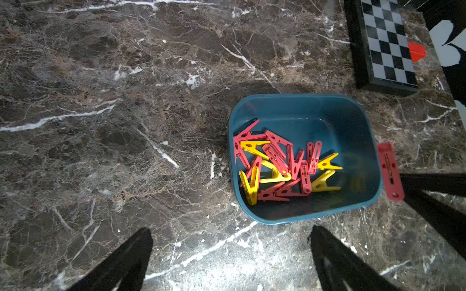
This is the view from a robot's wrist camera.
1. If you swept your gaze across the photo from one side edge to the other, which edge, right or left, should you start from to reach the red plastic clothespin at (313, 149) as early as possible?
right
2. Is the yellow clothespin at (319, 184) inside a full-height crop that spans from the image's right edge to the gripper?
yes
